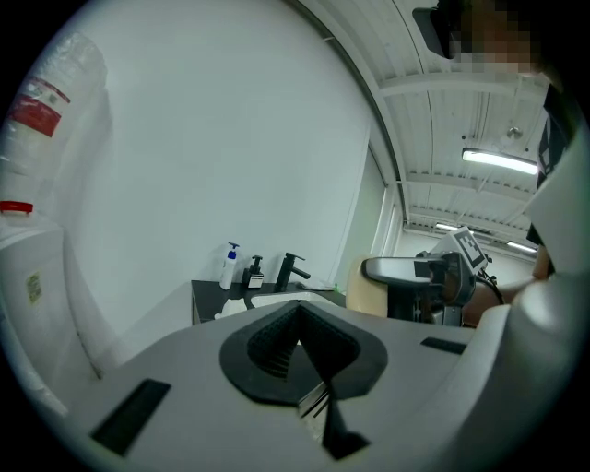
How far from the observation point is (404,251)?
4250mm

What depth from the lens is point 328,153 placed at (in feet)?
2.704

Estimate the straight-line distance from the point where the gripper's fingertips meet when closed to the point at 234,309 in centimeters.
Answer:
28.0

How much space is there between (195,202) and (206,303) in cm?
32.8

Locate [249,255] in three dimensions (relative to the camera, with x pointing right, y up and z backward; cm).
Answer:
(-20.1, -10.2, -58.5)

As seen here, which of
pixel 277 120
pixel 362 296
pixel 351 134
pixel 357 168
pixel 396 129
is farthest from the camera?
pixel 396 129

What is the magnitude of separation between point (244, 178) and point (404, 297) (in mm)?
581

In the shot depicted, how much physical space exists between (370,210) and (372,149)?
0.933m

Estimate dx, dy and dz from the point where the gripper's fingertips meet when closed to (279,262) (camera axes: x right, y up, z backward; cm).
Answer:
(-8.9, -10.2, -60.1)

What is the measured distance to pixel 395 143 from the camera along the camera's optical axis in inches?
61.25

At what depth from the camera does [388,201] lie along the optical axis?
2.493 m

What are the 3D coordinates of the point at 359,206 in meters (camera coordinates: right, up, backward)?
(0.816, 0.336, -1.647)

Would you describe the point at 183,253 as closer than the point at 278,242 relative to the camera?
Yes

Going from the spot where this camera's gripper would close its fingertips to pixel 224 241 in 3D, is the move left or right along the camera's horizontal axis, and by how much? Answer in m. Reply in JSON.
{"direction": "left", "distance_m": 0.281}

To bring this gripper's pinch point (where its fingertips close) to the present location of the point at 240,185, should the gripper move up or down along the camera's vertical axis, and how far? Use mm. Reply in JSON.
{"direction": "up", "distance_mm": 235}

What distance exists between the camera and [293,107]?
57.9 centimetres

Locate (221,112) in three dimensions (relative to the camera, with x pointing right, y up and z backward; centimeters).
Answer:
(-27.4, 44.5, -38.4)

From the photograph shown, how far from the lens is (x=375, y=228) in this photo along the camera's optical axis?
237.8 cm

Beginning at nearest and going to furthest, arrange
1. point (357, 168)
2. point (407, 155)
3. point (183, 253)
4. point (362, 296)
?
point (362, 296) < point (183, 253) < point (357, 168) < point (407, 155)

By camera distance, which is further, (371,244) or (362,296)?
(371,244)

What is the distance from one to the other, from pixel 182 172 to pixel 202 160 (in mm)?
77

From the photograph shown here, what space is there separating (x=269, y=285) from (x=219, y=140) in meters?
0.655

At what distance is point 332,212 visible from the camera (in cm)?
95.9

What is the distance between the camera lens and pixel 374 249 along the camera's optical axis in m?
2.454

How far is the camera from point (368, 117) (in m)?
1.202

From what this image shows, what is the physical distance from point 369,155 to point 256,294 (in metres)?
2.159
